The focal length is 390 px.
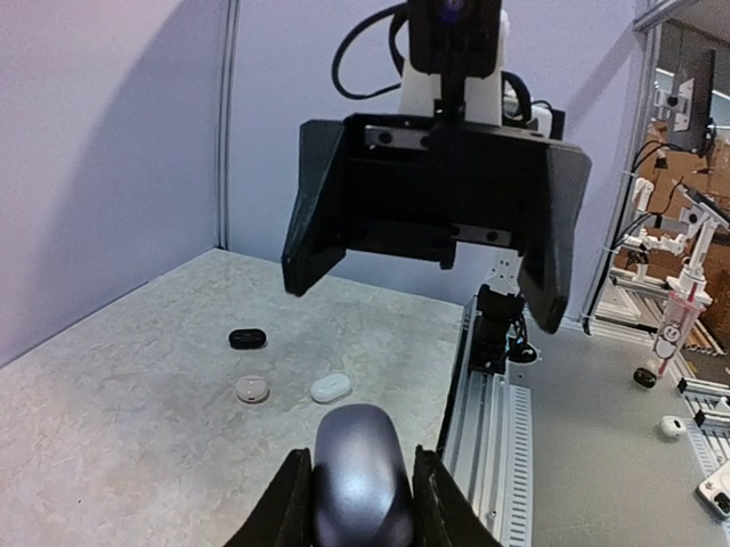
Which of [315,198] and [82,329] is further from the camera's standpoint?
[82,329]

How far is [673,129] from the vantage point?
628mm

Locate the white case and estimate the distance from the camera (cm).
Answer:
(331,386), 56.4 cm

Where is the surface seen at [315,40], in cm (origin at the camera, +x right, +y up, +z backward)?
(-11.3, 55.7, -83.7)

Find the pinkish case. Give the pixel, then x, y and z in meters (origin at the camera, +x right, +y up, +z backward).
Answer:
(253,389), at (-0.160, -0.179, -0.541)

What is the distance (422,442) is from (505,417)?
0.150 meters

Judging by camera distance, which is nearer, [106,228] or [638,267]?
[106,228]

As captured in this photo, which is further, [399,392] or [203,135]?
[203,135]

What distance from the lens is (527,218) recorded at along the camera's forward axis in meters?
0.170

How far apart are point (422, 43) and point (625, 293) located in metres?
1.241

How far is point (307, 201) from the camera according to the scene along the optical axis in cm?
13.5

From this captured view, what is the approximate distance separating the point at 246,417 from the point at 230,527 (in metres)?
0.177

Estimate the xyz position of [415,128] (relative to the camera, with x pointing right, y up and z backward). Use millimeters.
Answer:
(25, 65, -171)

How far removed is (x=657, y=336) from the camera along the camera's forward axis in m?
0.648

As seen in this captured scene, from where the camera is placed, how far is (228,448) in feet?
1.470

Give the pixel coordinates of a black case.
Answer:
[249, 337]

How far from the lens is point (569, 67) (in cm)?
68.2

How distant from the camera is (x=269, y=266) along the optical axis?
987mm

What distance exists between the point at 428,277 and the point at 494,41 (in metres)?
0.839

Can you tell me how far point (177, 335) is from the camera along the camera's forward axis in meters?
0.657

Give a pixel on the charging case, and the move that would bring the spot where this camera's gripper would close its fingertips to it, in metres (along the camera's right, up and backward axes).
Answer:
(362, 472), offset (0.000, 0.002, 0.006)
